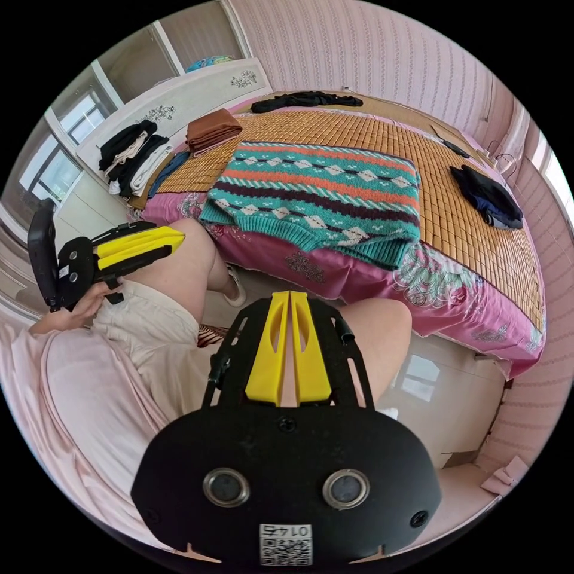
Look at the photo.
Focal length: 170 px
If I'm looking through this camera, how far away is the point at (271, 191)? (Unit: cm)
around 39.4 centimeters
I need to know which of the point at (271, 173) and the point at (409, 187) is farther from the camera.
the point at (271, 173)
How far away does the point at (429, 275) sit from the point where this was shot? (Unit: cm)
around 31.6 centimeters
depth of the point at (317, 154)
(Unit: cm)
around 37.0 centimeters
